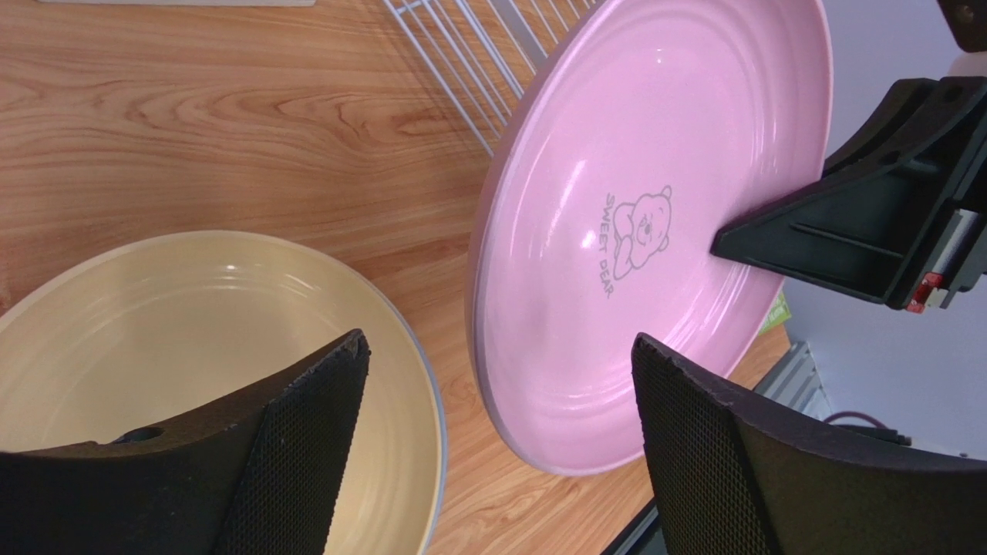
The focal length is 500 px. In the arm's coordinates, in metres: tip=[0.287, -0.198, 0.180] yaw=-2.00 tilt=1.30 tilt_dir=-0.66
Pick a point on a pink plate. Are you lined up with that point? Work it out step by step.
Pink plate: at (666, 133)
Where the gripper would land if lowered vertically: (497, 345)
Gap right in the picture ≈ 0.057 m
Gap up in the picture ≈ 0.085 m
Picture right, in the arm's axes = (cos(yaw), sin(yaw)) = (cos(-2.00), sin(-2.00)) = (-0.416, -0.909)
Picture up, in the arm's axes = (-sin(yaw), cos(yaw)) = (0.909, -0.416)
Move = gap right * picture right + gap up * picture up = 0.057 * (-0.416, -0.909) + 0.085 * (0.909, -0.416) = (0.054, -0.087) m
Target = tip + move = (0.287, -0.198) + (0.054, -0.087) = (0.341, -0.285) m
Distance to move = sqrt(0.054^2 + (-0.087)^2) = 0.102 m
Lined up (within 0.02 m)? 0.102 >= 0.02, so no
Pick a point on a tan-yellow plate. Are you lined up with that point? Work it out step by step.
Tan-yellow plate: at (180, 317)
Where the gripper would land if lowered vertically: (497, 345)
Gap right in the picture ≈ -0.068 m
Gap up in the picture ≈ 0.033 m
Picture right, in the arm's axes = (cos(yaw), sin(yaw)) = (cos(-2.00), sin(-2.00)) = (-0.416, -0.909)
Picture up, in the arm's axes = (-sin(yaw), cos(yaw)) = (0.909, -0.416)
Move = gap right * picture right + gap up * picture up = -0.068 * (-0.416, -0.909) + 0.033 * (0.909, -0.416) = (0.058, 0.048) m
Target = tip + move = (0.287, -0.198) + (0.058, 0.048) = (0.345, -0.150) m
Distance to move = sqrt(0.058^2 + 0.048^2) = 0.075 m
Lined up (within 0.02 m)? 0.075 >= 0.02, so no
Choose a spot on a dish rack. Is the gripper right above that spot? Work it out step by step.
Dish rack: at (484, 41)
Where the gripper would land if lowered vertically: (497, 345)
Gap right in the picture ≈ 0.110 m (measured parallel to the ground, though from here the point appears left of the landing spot)
Gap up in the picture ≈ 0.315 m
Picture right, in the arm's axes = (cos(yaw), sin(yaw)) = (cos(-2.00), sin(-2.00)) = (-0.416, -0.909)
Picture up, in the arm's axes = (-sin(yaw), cos(yaw)) = (0.909, -0.416)
Move = gap right * picture right + gap up * picture up = 0.110 * (-0.416, -0.909) + 0.315 * (0.909, -0.416) = (0.241, -0.231) m
Target = tip + move = (0.287, -0.198) + (0.241, -0.231) = (0.528, -0.429) m
Distance to move = sqrt(0.241^2 + (-0.231)^2) = 0.334 m
Lined up (within 0.02 m)? 0.334 >= 0.02, so no
